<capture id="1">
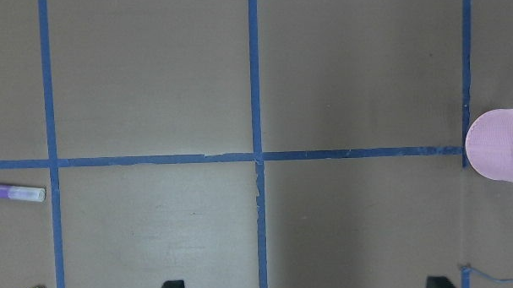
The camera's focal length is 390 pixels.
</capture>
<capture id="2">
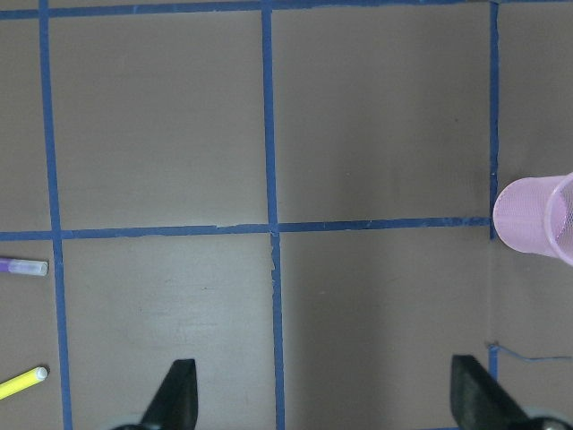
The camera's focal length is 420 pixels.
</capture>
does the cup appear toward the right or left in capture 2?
right
